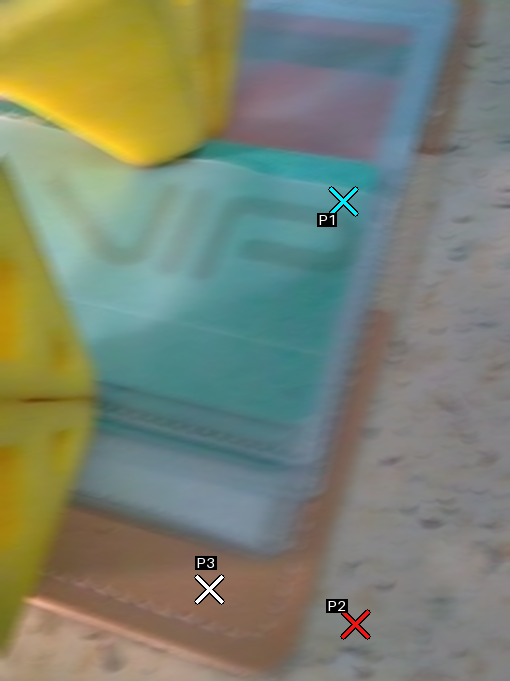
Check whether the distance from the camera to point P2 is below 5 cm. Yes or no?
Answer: No.
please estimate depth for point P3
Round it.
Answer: 8 cm.
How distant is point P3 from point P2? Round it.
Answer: 2 cm.
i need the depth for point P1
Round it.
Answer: 11 cm.
